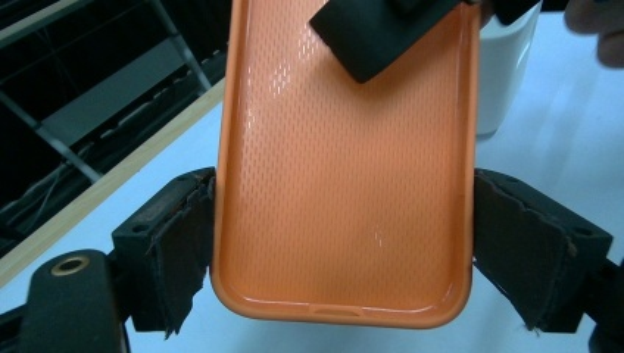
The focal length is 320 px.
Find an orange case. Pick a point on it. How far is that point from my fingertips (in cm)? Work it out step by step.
Where the fingertips would meet: at (339, 198), depth ≈ 11.4 cm
Orange case: at (343, 222), depth ≈ 10.0 cm
Forward = object depth − fingertip depth = 10.0 − 11.4 = -1.4 cm
Right of the fingertips ≈ 0.0 cm
Down from the fingertips ≈ 0.7 cm
Distance = √(forward² + right² + down²) = √((-1.4)² + 0.0² + 0.7²) = 1.6 cm
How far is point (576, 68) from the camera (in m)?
0.299
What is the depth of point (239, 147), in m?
0.101
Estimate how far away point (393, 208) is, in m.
0.100
